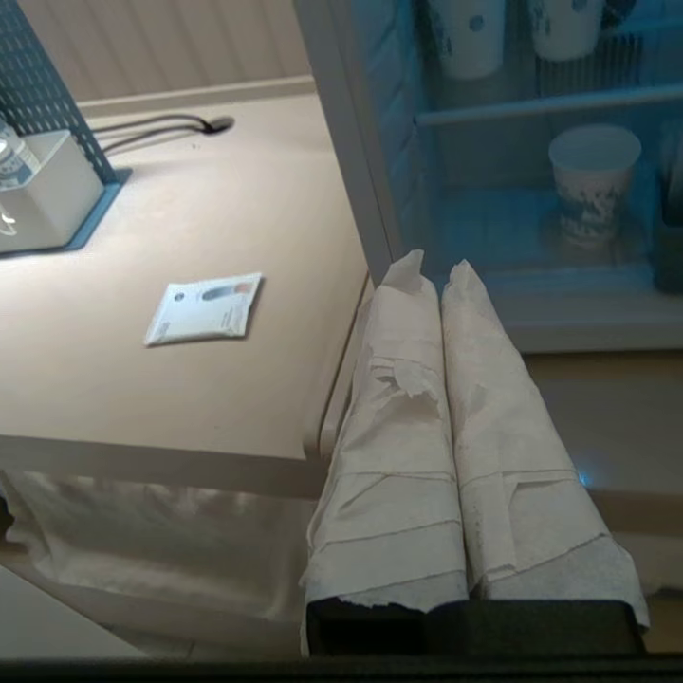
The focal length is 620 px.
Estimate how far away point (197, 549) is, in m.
1.029
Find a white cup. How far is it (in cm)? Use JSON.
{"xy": [594, 150], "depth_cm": 52.6}
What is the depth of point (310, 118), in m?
0.990
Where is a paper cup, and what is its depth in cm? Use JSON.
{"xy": [560, 27], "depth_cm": 49.5}
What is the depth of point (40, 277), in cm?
83.9
